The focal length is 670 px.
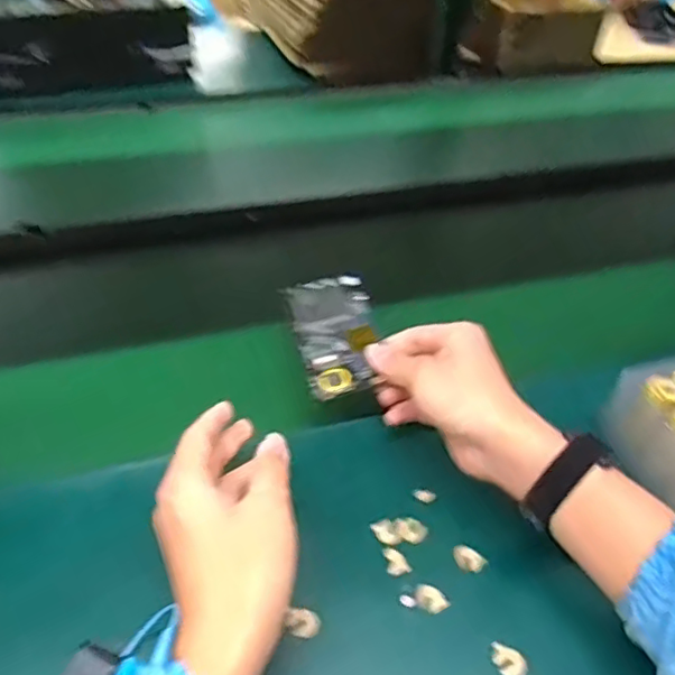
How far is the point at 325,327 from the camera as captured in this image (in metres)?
0.557

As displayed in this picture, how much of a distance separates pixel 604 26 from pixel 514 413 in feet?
3.467

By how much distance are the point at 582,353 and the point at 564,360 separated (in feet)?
0.067

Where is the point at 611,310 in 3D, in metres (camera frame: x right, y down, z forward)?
(0.291, -0.029, 0.709)

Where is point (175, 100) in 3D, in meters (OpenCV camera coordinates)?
(-0.247, -0.361, 1.016)

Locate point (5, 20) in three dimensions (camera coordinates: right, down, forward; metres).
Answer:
(-0.451, -0.430, 0.906)

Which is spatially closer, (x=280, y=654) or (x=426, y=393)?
(x=280, y=654)

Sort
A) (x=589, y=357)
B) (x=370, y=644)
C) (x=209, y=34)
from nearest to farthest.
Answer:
(x=370, y=644)
(x=589, y=357)
(x=209, y=34)

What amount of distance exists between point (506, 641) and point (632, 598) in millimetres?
90

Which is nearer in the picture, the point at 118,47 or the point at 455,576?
the point at 455,576

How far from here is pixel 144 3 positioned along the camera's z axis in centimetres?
102.6

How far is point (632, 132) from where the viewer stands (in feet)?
4.021

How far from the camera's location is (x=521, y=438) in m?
0.425

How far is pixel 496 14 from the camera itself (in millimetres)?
1092

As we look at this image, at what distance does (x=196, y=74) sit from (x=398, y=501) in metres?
0.836

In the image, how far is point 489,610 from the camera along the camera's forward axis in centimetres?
44.4

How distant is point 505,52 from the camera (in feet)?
3.710

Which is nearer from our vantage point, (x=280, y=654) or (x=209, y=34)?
(x=280, y=654)

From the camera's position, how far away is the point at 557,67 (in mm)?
1167

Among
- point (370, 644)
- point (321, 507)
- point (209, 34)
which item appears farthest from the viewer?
point (209, 34)

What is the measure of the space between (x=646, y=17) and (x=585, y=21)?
363mm

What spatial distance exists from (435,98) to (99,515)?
2.921ft

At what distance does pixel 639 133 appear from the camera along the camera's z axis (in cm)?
122.1
